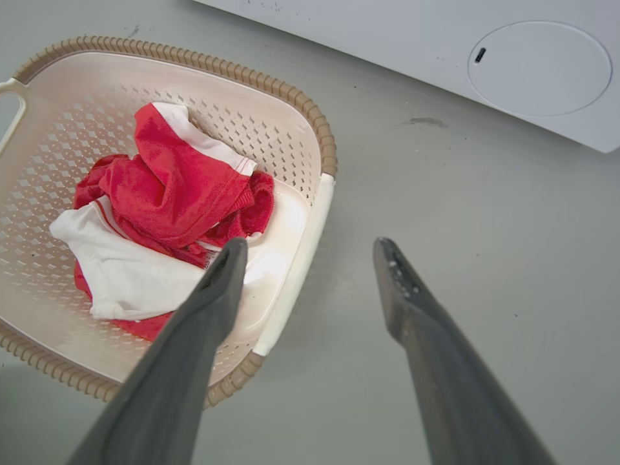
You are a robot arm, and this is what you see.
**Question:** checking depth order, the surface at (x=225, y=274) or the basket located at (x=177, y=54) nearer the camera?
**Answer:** the surface at (x=225, y=274)

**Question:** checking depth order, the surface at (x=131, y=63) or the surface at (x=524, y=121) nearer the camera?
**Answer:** the surface at (x=131, y=63)

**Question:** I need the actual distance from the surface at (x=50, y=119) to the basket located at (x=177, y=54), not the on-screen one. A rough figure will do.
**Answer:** 0.16 m

